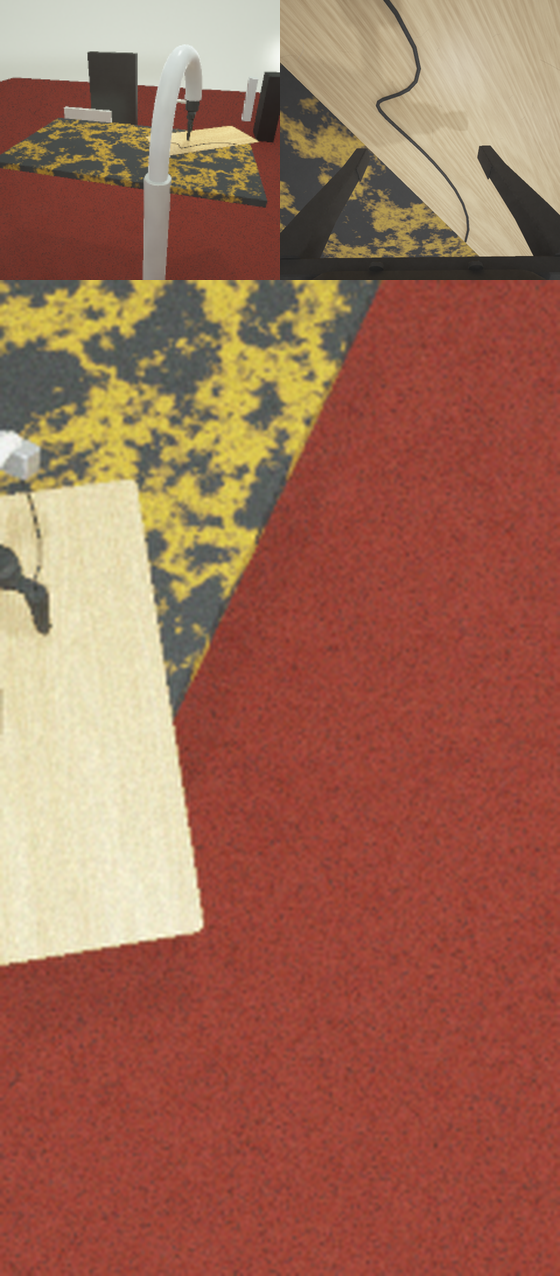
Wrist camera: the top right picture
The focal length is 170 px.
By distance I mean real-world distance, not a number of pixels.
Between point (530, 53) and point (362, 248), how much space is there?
0.36 meters

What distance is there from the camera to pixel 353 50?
140mm

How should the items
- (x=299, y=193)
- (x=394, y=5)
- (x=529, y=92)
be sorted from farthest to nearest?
1. (x=299, y=193)
2. (x=529, y=92)
3. (x=394, y=5)

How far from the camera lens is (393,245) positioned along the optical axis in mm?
287

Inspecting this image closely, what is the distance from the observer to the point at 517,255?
29.4 centimetres

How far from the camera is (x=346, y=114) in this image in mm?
169

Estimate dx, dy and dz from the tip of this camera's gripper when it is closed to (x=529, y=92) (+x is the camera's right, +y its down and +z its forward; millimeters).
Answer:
(99, -54, 18)

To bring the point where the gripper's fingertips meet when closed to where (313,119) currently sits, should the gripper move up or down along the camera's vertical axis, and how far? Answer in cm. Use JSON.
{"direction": "up", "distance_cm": 3.2}

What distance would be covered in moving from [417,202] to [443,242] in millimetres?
104

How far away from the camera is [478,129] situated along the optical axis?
0.17 metres

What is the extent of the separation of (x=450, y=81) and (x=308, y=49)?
0.12 m

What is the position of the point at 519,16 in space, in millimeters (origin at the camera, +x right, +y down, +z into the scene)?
(75, -93, 127)

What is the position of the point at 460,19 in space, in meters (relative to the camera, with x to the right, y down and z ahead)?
(0.031, -0.092, 0.129)

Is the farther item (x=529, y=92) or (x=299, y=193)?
(x=299, y=193)

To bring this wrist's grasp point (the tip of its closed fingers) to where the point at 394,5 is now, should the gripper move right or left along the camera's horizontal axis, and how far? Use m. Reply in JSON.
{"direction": "left", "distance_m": 0.021}

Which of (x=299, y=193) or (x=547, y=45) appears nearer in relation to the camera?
(x=547, y=45)

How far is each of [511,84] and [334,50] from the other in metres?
0.16

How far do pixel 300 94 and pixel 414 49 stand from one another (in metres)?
0.12

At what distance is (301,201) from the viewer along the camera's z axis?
235 mm

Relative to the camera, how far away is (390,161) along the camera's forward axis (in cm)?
19.7

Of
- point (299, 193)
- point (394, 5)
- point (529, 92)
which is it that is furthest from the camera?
point (299, 193)

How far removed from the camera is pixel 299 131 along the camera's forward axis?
7.10 inches

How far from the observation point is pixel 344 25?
0.433ft

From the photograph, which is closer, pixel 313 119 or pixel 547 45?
pixel 547 45

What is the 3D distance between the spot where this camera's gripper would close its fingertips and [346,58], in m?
0.10

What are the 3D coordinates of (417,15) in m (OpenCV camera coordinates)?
(-0.002, -0.095, 0.128)

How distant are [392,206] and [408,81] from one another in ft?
0.56
